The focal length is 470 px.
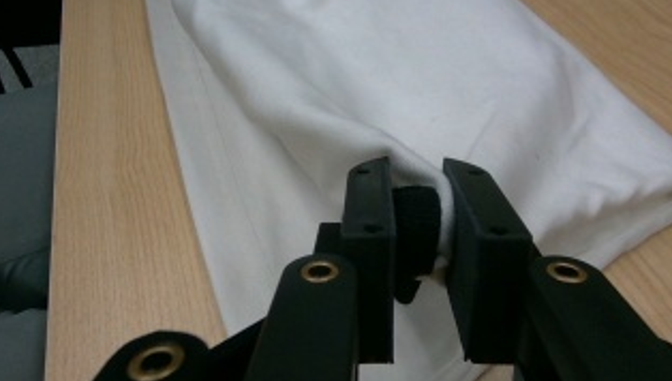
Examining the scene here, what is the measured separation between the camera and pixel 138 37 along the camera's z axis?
26.1 cm

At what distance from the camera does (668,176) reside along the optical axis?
0.16m

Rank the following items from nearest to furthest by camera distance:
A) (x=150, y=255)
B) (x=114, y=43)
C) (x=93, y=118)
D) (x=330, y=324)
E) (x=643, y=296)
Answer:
(x=330, y=324), (x=643, y=296), (x=150, y=255), (x=93, y=118), (x=114, y=43)

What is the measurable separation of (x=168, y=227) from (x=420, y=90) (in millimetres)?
106

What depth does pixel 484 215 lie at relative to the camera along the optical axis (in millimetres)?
78

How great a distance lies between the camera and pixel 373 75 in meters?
0.18

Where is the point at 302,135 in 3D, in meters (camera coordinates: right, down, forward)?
(-0.009, -0.015, 0.127)

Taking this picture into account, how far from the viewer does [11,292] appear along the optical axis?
12.90 inches

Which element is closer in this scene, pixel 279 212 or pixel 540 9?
pixel 279 212

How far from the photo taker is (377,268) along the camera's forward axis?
7.3 centimetres

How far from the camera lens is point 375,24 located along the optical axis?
0.20 meters

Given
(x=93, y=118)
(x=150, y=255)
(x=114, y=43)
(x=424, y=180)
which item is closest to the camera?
(x=424, y=180)

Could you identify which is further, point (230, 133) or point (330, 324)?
point (230, 133)

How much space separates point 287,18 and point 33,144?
0.832ft

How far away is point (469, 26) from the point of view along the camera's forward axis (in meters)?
0.19

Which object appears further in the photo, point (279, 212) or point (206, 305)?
point (279, 212)

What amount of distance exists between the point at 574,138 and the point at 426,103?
59 millimetres

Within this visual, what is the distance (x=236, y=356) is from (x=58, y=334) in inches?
4.46

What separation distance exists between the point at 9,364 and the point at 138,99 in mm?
135

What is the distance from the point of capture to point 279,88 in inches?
5.58

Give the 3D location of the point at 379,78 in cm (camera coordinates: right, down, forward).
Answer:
(1.7, -4.4, 18.0)

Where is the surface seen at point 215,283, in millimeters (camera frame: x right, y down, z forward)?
(-39, 31, 159)
